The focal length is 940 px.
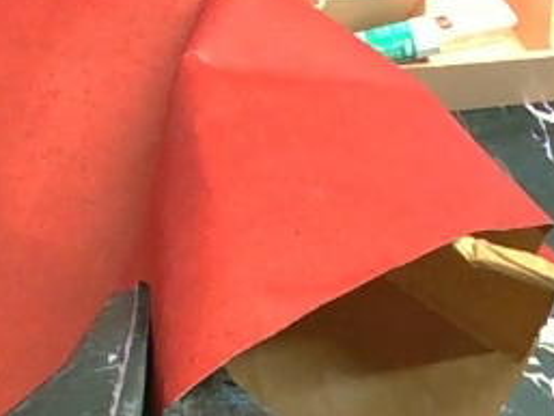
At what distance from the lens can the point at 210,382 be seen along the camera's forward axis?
4.21 inches

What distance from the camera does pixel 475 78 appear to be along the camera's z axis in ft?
1.63

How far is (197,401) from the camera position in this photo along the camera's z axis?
100 millimetres

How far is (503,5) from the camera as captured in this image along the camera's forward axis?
0.52 m

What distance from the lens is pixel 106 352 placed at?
11.6 centimetres

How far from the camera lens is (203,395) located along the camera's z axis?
0.335 feet

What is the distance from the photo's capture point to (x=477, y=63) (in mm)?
486
